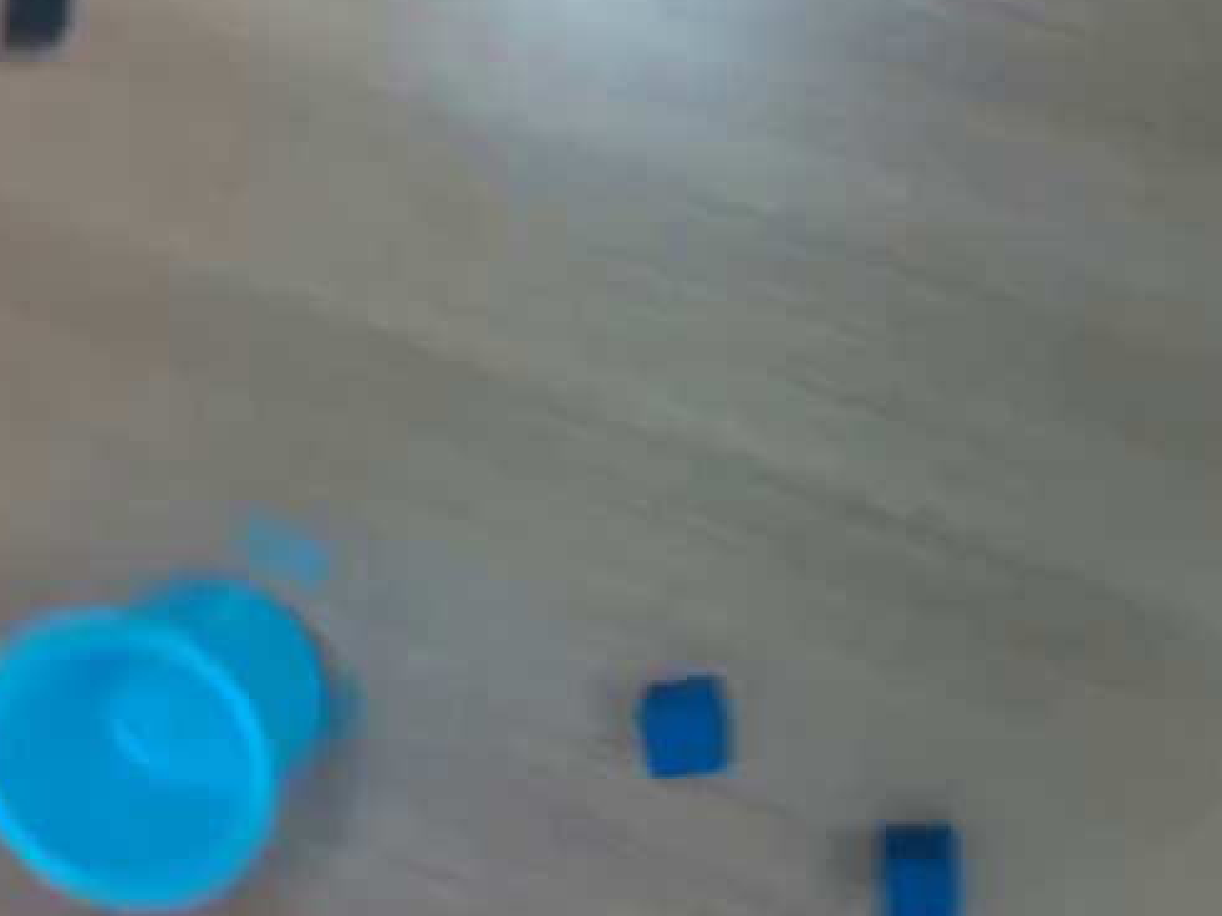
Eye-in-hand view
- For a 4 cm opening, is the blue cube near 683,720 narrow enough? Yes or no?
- Yes.
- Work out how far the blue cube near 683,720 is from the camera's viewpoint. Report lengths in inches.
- About 20 in.
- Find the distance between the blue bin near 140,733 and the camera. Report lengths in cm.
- About 55 cm.
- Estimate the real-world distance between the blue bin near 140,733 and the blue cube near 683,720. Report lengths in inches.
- About 8 in.
